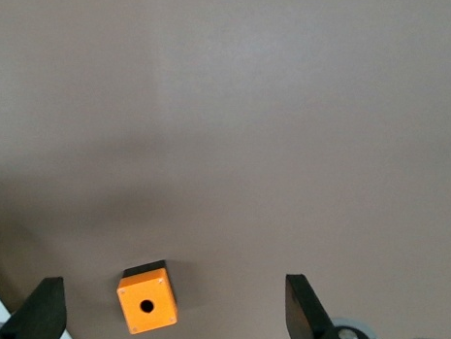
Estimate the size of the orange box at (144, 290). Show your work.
True size ≈ 9.7 cm
Edges: (138, 266), (155, 328)
Apparent size = √((155 - 138)² + (328 - 266)²) = 64 px
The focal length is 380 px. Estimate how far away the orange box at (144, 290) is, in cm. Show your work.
Distance = focal length · true size / apparent size = 380 · 9.7 / 64 = 57.6 cm
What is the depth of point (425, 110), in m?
0.60
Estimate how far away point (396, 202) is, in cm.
61.7
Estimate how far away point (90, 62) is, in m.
0.57
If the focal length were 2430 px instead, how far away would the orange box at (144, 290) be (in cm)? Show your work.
Distance = focal length · true size / apparent size = 2430 · 9.7 / 64 = 368.3 cm
